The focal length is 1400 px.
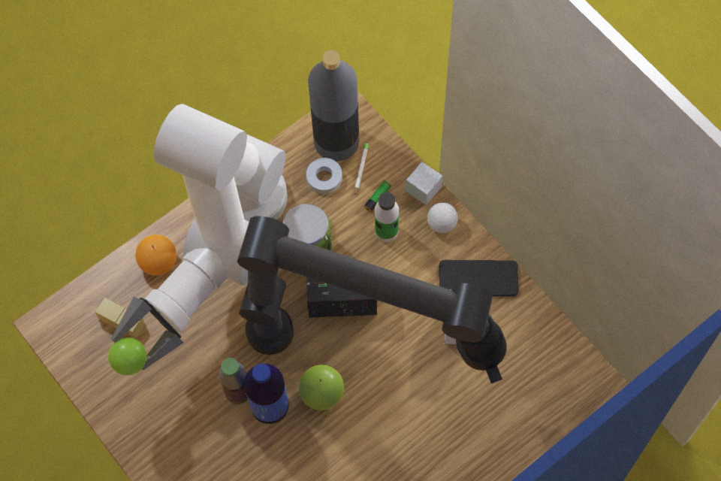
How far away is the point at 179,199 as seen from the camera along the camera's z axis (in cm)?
357.4

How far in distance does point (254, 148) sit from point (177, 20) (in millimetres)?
1405

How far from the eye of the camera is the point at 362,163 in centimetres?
267.9

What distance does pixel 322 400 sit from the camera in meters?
2.437

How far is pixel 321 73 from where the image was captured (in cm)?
245.2

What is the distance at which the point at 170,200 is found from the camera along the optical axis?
357.4 cm

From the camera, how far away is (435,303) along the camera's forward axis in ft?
7.008

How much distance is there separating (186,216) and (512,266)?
620 mm

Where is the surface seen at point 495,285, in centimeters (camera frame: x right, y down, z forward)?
(24.8, 8.2, 257.5)

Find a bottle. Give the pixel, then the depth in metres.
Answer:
(334, 107), 2.497 metres

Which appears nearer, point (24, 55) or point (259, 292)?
point (259, 292)

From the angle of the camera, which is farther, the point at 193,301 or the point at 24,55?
the point at 24,55

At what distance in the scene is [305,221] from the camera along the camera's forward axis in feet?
8.286

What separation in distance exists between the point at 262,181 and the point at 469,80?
70.5 cm

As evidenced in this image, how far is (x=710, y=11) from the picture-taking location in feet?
12.385

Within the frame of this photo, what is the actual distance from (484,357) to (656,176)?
535mm

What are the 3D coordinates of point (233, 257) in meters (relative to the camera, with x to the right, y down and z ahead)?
(-0.217, 0.029, 2.384)
